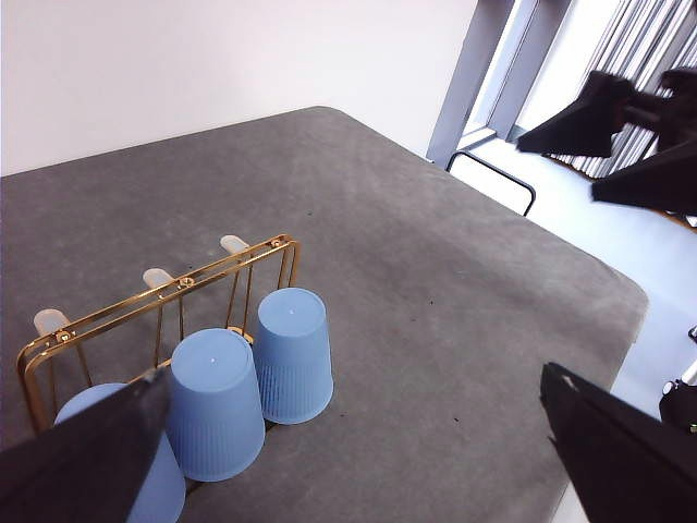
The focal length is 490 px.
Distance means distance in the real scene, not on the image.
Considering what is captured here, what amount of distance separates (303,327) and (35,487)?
1.085 feet

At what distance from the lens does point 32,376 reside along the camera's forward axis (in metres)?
0.306

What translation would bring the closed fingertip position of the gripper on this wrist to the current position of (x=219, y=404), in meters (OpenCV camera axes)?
(-0.098, 0.071, 0.226)

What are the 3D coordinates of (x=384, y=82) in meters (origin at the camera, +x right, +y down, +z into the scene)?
(0.081, -0.519, 1.429)

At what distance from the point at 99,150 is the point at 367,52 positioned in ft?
2.413

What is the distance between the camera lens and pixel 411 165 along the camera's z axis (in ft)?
3.409

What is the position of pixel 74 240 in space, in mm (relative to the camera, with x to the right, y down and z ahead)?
(-359, -28, 632)

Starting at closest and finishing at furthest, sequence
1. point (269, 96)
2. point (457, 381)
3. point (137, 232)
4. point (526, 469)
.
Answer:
1. point (526, 469)
2. point (457, 381)
3. point (137, 232)
4. point (269, 96)

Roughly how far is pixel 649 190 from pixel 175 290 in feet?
1.031

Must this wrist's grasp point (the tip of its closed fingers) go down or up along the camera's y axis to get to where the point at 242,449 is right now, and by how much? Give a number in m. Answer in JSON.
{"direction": "down", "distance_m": 0.121}

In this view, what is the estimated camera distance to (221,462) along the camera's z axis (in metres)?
0.390

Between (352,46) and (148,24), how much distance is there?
1.870ft

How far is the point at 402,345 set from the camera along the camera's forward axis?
2.060 feet

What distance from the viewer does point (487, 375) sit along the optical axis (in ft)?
2.046

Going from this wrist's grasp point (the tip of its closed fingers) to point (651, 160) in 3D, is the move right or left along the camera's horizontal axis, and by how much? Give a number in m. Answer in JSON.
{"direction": "right", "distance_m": 0.150}

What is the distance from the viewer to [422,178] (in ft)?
3.300

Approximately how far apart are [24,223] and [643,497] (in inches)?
28.69

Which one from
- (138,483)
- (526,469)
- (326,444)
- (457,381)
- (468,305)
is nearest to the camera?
(138,483)

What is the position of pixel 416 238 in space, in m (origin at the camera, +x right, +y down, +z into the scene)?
(0.101, -0.041, 0.831)

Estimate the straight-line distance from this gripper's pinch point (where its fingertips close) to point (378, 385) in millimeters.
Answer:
461

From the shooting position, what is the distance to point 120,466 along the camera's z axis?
0.330ft

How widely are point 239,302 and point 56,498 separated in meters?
0.544

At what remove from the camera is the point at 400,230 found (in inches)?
32.96

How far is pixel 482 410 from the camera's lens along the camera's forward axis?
57.9 centimetres

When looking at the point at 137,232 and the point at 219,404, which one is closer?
the point at 219,404

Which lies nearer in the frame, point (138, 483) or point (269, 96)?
point (138, 483)
